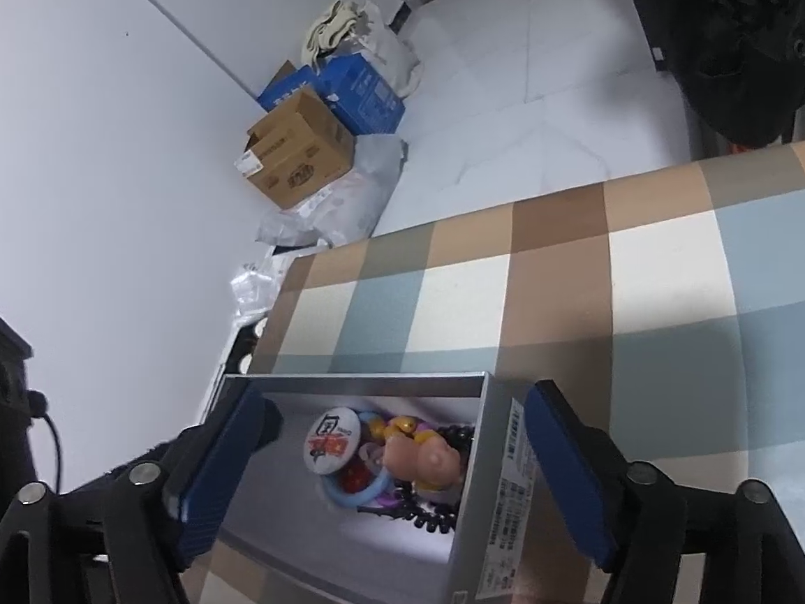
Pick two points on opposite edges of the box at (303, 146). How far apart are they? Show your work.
True span ≈ 28.7 cm
Endpoints: (257, 187), (335, 118)
Span in pixels = sqrt((335 - 257)^2 + (187 - 118)^2) = 104 px
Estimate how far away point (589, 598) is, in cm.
12.1
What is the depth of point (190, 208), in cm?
105.2
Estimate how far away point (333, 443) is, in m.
0.221
